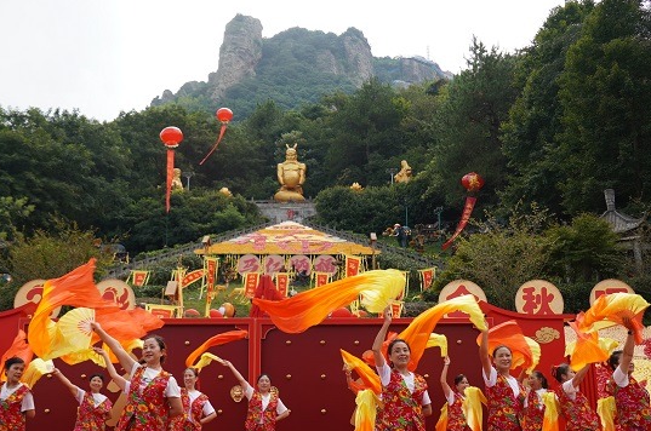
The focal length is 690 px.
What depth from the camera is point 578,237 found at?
1793cm

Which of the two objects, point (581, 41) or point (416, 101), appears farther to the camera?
point (416, 101)

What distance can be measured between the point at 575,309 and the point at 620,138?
8752mm

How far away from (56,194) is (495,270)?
72.2ft

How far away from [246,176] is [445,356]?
4024 centimetres

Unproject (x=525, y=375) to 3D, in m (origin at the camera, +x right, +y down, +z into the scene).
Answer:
(1.98, 1.59, 6.90)

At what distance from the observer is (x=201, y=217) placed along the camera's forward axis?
111 ft

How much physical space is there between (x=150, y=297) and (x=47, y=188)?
13069 mm

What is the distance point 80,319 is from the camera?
537 centimetres

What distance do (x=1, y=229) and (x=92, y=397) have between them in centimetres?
2351

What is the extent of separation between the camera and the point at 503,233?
19140 millimetres

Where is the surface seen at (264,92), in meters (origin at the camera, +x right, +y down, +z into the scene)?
(-6.85, -13.80, 77.83)

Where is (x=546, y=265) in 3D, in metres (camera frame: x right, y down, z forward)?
(5.72, 1.31, 18.21)

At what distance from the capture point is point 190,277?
733 inches

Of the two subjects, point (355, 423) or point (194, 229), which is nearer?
point (355, 423)

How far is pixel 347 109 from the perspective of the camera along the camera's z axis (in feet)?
151

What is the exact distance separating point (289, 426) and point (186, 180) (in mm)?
37060

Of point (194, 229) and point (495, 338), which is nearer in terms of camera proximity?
point (495, 338)

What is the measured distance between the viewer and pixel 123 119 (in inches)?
1679

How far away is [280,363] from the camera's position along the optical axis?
7.59m

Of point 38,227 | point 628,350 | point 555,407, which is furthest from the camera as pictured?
point 38,227

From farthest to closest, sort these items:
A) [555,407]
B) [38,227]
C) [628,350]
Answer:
1. [38,227]
2. [555,407]
3. [628,350]

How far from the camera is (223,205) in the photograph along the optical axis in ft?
116
